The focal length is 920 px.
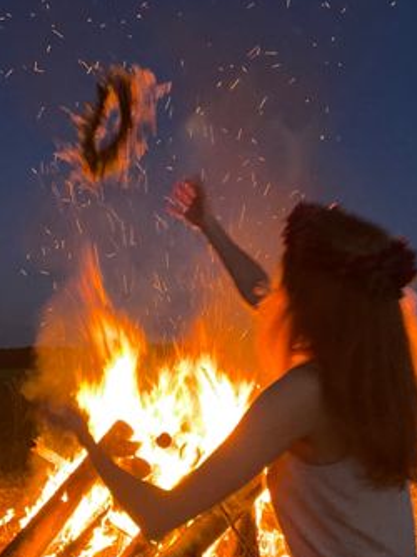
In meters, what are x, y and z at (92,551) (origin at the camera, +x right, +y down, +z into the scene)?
(-0.80, 1.88, 6.36)

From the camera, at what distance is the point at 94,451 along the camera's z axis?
2.00 m

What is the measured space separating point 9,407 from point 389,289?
19126 mm

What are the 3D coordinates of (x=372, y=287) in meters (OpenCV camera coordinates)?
(0.35, 0.02, 1.97)

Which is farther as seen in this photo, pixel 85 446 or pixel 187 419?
pixel 187 419

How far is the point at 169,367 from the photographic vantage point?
7.05 meters

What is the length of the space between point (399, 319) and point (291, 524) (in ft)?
1.66

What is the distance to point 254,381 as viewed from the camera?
6912 millimetres

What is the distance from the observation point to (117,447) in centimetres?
580

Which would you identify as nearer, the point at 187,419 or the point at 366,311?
the point at 366,311

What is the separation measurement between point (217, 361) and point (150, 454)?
1.04 m

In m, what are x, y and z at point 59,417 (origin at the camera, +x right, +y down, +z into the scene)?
(-0.35, 0.32, 2.14)

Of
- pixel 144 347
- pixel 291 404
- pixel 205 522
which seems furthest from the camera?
pixel 144 347

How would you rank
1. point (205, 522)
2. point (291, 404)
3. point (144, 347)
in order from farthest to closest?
point (144, 347), point (205, 522), point (291, 404)

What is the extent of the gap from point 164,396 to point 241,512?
47.1 inches

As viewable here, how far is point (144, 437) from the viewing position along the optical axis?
6350 mm

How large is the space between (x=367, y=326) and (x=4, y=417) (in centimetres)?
1712

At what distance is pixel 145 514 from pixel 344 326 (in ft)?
1.86

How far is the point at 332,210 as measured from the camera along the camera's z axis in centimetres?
207

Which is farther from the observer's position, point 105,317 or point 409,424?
point 105,317

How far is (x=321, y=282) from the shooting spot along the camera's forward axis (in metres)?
1.99

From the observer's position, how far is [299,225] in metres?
2.08

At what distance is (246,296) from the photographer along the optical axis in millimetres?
2965
